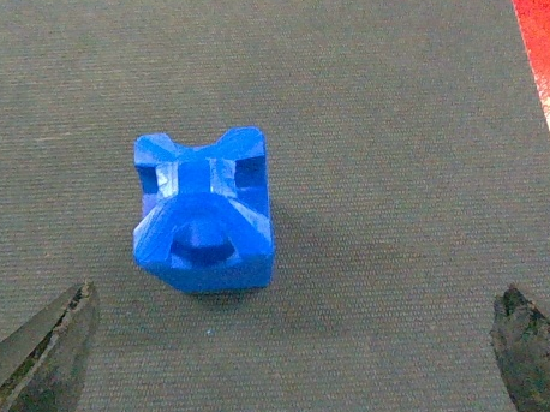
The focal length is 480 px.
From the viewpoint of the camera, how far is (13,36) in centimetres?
27.4

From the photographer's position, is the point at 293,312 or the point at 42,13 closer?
the point at 293,312

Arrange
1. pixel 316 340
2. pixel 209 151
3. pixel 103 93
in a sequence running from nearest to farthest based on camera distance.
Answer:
pixel 209 151, pixel 316 340, pixel 103 93

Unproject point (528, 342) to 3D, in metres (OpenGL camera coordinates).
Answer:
(0.046, -0.025, -0.091)

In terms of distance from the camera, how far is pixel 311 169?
253 mm

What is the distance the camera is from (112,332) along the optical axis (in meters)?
0.23

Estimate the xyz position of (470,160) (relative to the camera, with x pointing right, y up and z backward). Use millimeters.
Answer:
(102, 24, -258)

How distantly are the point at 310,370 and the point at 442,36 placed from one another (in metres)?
0.20

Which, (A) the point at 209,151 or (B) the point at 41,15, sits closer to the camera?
(A) the point at 209,151

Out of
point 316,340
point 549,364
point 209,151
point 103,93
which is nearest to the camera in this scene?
point 549,364

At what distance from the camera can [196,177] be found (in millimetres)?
149

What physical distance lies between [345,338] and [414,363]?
0.03 metres

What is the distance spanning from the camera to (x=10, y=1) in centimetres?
28.2

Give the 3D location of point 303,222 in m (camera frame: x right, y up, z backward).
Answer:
(0.014, -0.008, -0.244)

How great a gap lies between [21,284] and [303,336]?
13.9 centimetres

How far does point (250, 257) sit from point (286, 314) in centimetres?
8.4

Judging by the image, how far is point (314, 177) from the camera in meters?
0.25

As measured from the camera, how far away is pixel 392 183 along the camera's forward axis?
0.25 m

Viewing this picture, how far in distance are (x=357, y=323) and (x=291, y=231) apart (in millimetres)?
54

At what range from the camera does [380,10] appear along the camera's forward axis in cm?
28.7

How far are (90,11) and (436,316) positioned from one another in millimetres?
258

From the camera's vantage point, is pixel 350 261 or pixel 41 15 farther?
pixel 41 15

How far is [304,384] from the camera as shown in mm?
221
